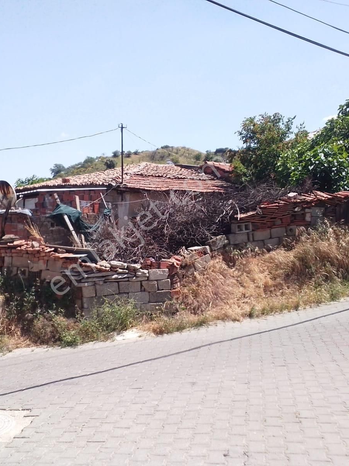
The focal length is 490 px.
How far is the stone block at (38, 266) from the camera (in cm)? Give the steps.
Edge pixels: (28, 266), (46, 265)
True span ≈ 34.5 cm
Apparent span = √((46 - 28)² + (266 - 265)²) = 18 px
Distance = focal length · true span / apparent span = 490 · 34.5 / 18 = 939.2 cm
